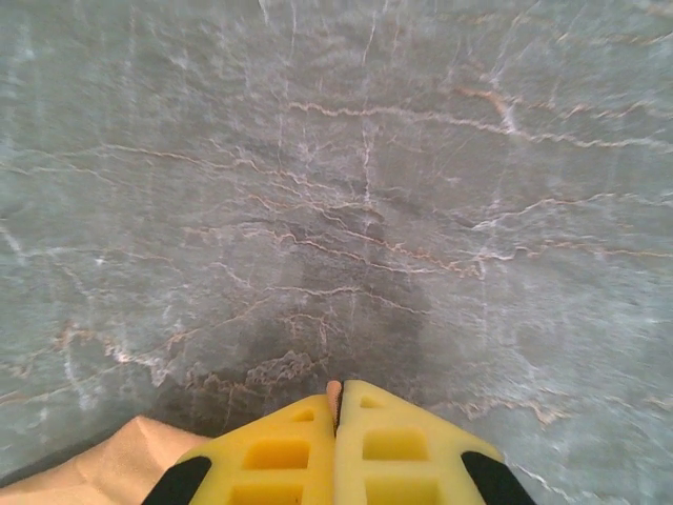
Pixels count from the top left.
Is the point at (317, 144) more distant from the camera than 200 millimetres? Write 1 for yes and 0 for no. 0
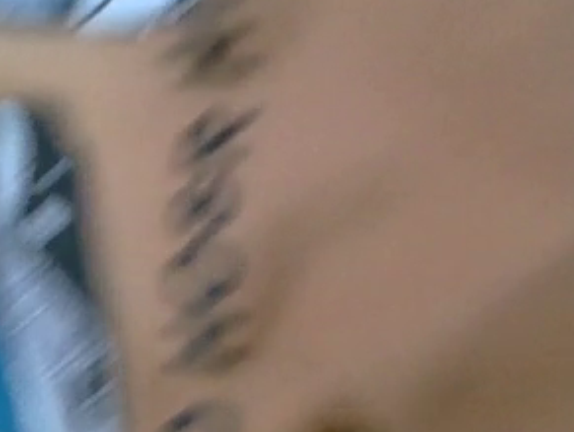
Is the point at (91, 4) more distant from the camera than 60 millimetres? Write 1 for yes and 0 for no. 1
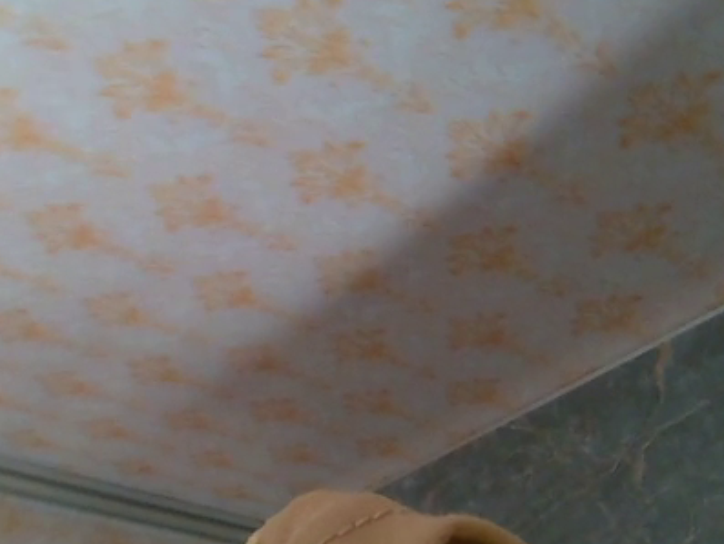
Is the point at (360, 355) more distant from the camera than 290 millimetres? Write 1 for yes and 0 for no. 1
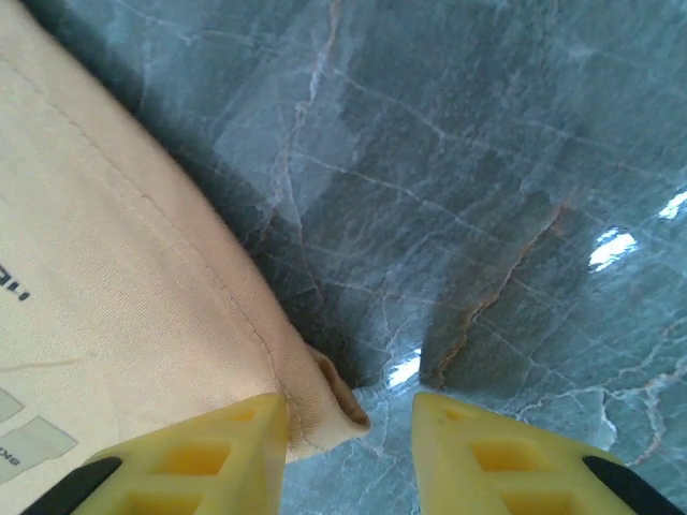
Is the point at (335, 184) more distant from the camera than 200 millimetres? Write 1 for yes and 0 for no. 0
